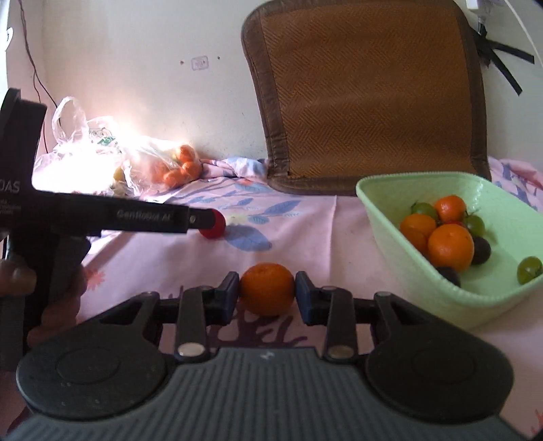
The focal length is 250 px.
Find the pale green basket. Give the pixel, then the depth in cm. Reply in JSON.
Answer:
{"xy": [400, 244], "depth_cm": 13.0}

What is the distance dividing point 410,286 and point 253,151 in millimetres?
362

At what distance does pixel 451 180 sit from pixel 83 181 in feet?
1.915

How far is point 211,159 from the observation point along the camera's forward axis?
47.6 centimetres

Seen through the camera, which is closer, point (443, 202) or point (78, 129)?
point (443, 202)

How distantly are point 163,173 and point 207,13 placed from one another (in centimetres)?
30.4

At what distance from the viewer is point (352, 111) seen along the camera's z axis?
0.344 metres

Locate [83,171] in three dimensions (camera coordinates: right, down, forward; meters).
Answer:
(-0.349, -0.088, 0.392)

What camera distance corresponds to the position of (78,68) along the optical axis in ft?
1.425

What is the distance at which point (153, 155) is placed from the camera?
0.414 metres

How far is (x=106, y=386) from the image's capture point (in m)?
0.038

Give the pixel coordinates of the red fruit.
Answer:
(214, 228)

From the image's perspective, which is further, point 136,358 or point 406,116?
point 406,116

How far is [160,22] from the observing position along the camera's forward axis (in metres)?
0.350

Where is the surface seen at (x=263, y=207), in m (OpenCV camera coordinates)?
(-0.002, -0.012, 0.312)

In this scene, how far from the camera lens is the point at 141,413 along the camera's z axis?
0.034 meters

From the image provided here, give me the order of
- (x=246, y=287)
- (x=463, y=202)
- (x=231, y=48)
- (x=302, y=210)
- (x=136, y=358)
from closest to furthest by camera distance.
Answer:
(x=136, y=358) → (x=246, y=287) → (x=463, y=202) → (x=302, y=210) → (x=231, y=48)

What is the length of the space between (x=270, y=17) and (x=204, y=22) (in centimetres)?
12.7

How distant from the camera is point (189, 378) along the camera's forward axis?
0.046m
